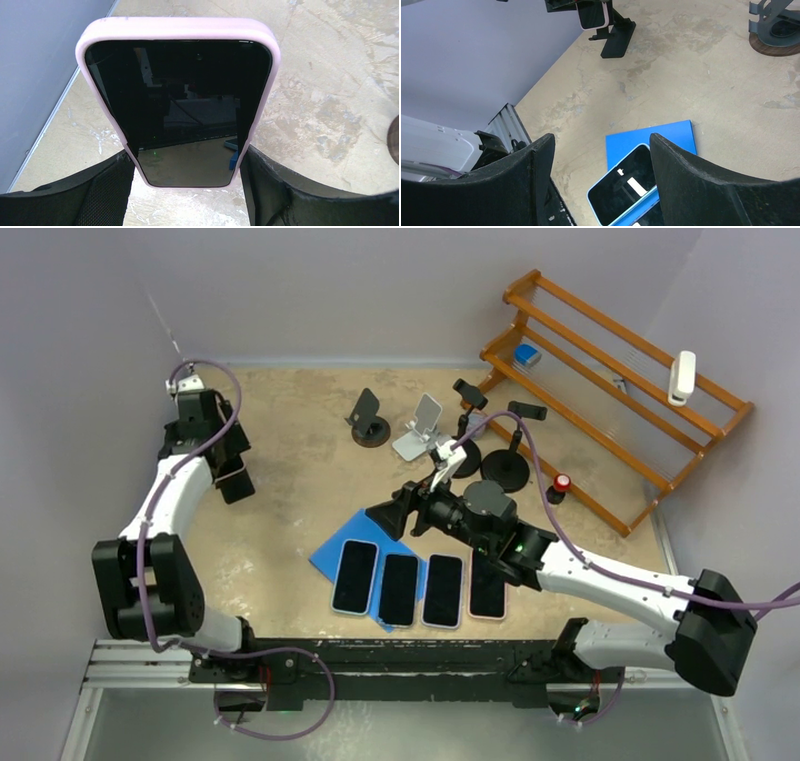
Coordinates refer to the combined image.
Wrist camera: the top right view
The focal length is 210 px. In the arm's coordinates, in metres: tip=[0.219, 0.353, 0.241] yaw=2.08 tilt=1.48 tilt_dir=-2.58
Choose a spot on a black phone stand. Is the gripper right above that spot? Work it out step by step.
Black phone stand: at (617, 39)
Where the gripper would land: (676, 194)
Error right in the picture ≈ -0.071 m
Error up in the picture ≈ 0.390 m
Picture right, in the arm's axes = (cos(yaw), sin(yaw)) = (cos(2.08), sin(2.08)) = (-0.487, 0.873)
Picture up, in the arm's axes = (-sin(yaw), cos(yaw)) = (-0.873, -0.487)
Move = error right · picture right + error up · picture up = -0.071 · (-0.487, 0.873) + 0.390 · (-0.873, -0.487) = (-0.306, -0.252) m
New position = tip + move = (0.219, 0.353) + (-0.306, -0.252) = (-0.087, 0.101) m
Length of the move = √((-0.306)² + (-0.252)²) = 0.396 m
Lined up (within 0.02 m)? 0.396 ≥ 0.02, so no
